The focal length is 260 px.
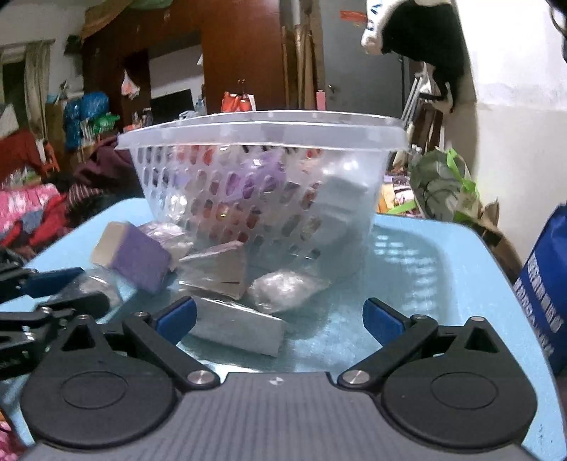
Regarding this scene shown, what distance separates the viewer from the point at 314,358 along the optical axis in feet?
0.505

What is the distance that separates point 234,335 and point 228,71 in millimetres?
2497

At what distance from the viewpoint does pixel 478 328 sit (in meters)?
0.069

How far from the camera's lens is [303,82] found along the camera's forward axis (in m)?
2.237

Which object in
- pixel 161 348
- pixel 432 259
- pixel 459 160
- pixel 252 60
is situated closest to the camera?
pixel 161 348

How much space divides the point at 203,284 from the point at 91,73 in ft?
12.647

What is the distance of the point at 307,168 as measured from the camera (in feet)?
0.559

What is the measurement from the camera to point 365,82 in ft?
6.912

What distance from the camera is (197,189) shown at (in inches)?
8.81

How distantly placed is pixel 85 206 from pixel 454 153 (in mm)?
1237

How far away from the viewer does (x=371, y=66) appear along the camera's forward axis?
6.603ft

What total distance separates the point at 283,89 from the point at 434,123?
1.358 m

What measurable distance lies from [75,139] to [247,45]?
2237mm

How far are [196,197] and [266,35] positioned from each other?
2328 mm

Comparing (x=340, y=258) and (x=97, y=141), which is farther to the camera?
(x=97, y=141)

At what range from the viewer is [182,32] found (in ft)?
6.206

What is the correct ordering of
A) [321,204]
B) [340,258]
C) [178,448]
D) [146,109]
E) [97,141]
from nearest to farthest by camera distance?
[178,448] → [321,204] → [340,258] → [97,141] → [146,109]

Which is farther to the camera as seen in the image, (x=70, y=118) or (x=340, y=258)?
(x=70, y=118)

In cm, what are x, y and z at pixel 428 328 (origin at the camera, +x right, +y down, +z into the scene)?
(5.0, 3.1, 7.6)

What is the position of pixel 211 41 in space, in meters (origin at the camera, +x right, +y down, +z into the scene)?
(-0.651, -1.825, 1.911)

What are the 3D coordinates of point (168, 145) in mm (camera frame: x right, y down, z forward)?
(-92, -75, 194)

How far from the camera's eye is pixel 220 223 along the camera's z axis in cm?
23.4
